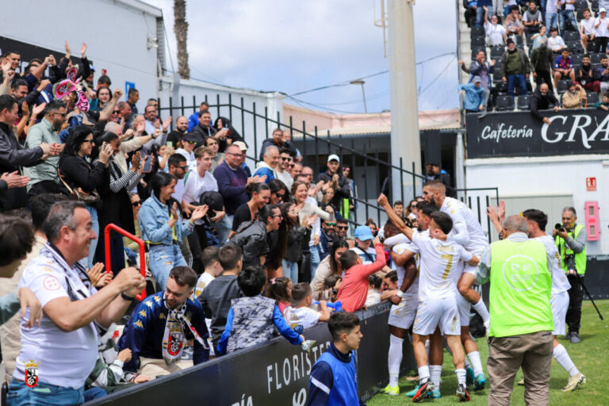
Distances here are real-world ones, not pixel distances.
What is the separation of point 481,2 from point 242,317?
21.1 meters

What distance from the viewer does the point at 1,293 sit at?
4406 mm

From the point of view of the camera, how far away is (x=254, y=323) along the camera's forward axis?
6410 mm

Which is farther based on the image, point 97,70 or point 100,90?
point 97,70

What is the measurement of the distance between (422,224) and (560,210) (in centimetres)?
1410

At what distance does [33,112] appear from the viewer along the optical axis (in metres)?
8.96

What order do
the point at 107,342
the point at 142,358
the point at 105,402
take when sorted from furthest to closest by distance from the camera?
the point at 142,358 > the point at 107,342 > the point at 105,402

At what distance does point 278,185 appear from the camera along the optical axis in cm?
1012

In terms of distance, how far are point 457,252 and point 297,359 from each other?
8.53ft

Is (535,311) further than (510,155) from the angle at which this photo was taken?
No

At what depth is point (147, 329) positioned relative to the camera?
607 cm

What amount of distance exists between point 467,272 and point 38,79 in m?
6.43

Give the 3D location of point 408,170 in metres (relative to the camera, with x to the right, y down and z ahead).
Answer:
(2.16, -0.67, 15.77)

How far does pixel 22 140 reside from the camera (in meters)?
9.09

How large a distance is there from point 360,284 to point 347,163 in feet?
58.1

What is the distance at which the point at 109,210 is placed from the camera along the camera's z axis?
8555mm

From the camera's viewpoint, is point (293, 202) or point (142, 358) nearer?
point (142, 358)

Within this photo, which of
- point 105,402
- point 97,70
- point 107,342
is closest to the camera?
point 105,402

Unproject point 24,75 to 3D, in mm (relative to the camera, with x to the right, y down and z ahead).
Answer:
(-4046, -1837, 10969)

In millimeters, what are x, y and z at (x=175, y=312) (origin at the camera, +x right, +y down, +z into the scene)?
(-1024, 873, 6039)

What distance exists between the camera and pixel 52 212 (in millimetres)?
4008

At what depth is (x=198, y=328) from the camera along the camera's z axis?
20.4 feet

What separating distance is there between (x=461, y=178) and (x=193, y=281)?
17.9m
